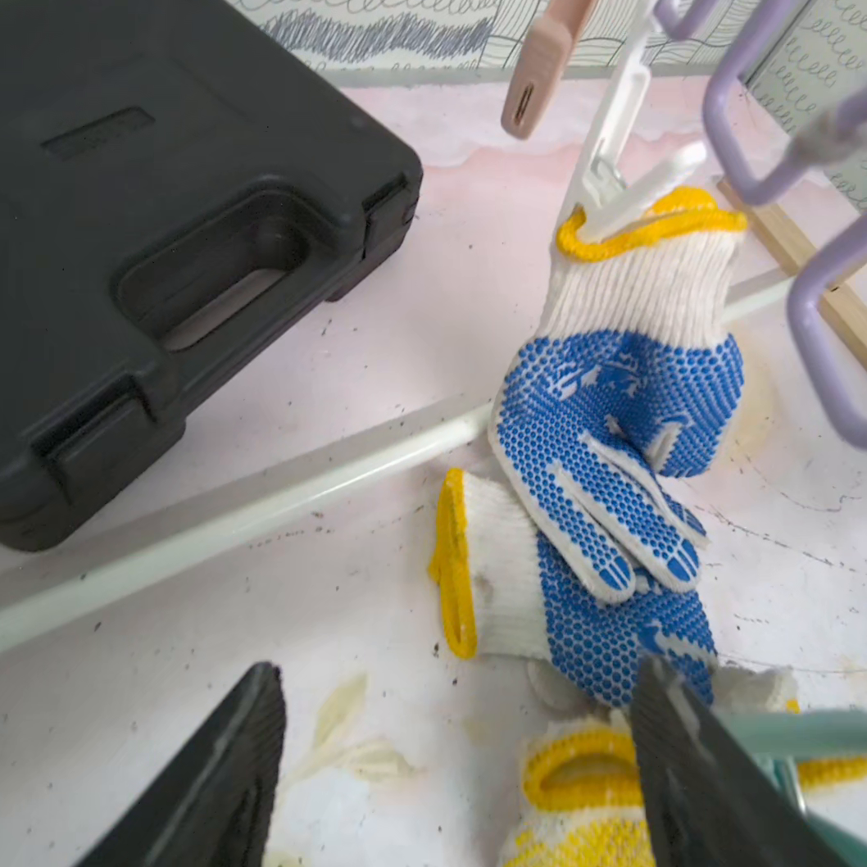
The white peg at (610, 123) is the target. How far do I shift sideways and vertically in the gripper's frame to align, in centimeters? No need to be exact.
5 cm to the right; 8 cm up

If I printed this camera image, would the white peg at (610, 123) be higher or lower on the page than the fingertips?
higher

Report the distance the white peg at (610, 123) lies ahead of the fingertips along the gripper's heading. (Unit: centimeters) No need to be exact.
12 cm

